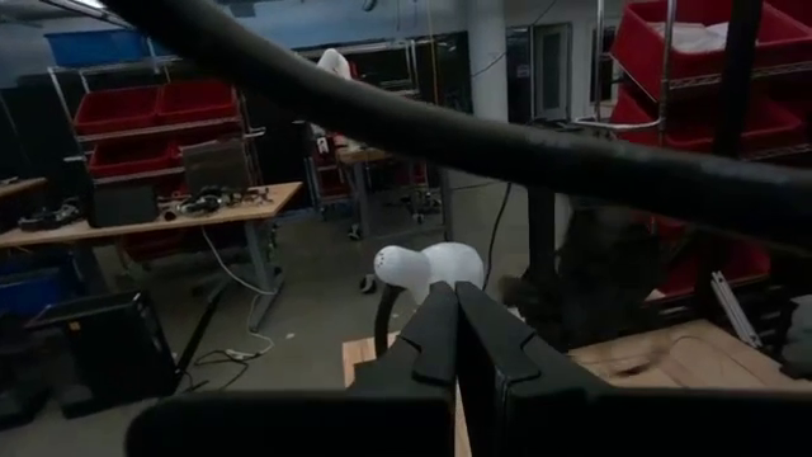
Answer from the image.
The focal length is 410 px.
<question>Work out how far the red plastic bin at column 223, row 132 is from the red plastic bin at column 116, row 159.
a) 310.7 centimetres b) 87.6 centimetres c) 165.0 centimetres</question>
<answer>b)</answer>
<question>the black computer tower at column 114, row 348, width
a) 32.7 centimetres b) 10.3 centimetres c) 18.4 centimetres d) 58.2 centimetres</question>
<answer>d)</answer>
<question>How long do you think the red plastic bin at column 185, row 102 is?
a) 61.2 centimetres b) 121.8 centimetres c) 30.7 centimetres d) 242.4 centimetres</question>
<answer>a)</answer>
